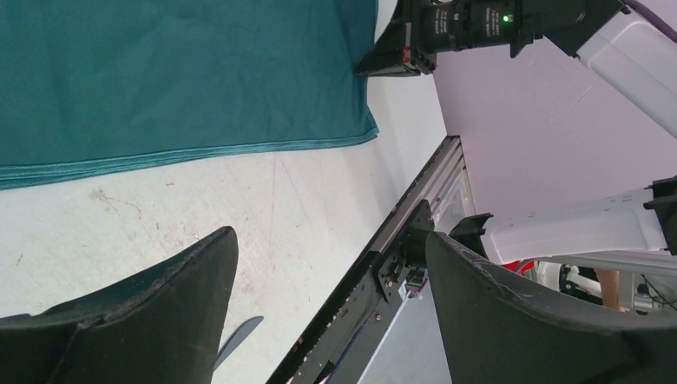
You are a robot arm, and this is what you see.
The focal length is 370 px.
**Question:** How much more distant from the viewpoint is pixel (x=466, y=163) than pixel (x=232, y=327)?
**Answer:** 48 centimeters

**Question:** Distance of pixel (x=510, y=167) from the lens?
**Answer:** 81 centimeters

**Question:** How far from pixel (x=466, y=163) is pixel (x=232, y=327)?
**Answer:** 66 centimeters

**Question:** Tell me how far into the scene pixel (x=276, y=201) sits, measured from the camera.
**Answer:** 42 centimeters

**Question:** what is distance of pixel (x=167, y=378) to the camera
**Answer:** 9 centimeters

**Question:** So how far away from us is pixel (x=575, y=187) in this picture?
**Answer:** 75 centimeters

